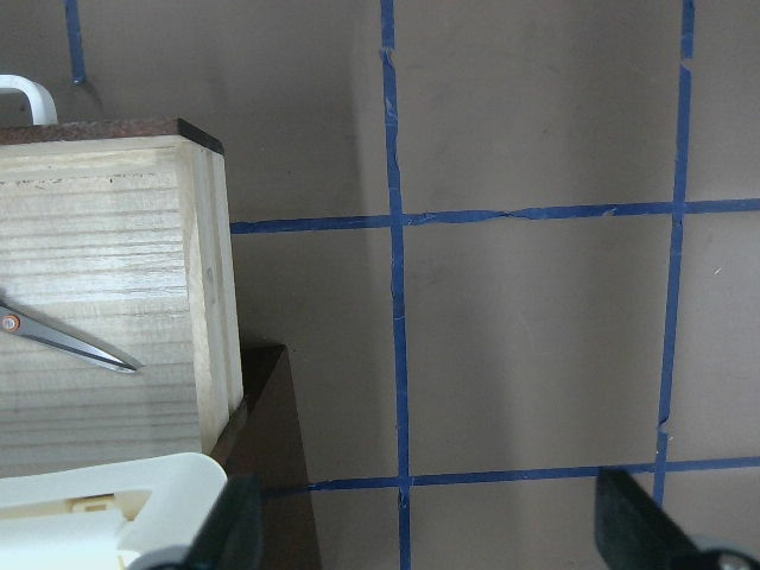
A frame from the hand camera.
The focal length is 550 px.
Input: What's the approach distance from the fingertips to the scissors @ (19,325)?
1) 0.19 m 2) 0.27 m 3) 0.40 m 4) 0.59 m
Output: 1
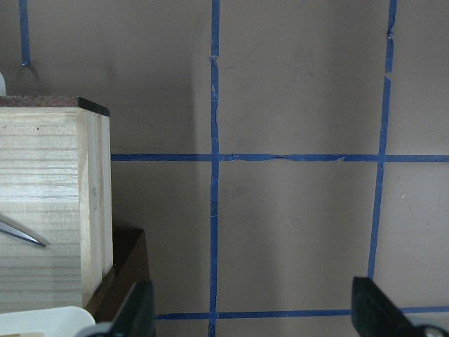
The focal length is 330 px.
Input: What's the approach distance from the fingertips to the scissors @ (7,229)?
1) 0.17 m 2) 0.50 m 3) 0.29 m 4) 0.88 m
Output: 1
